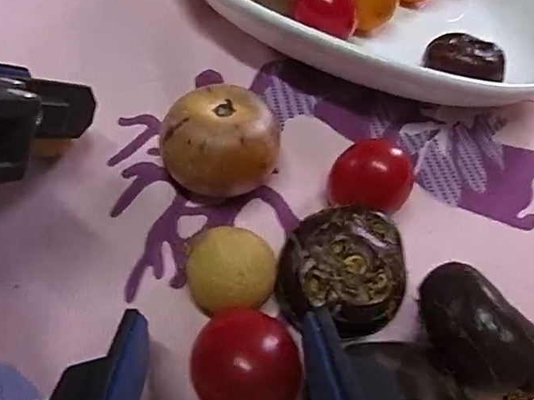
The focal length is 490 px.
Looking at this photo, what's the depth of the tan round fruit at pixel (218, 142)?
Close to 153 mm.
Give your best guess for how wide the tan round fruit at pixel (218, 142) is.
Best guess: 39 mm.
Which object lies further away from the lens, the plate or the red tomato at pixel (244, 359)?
The plate lies farther out.
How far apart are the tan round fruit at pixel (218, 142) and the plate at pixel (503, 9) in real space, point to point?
263 mm
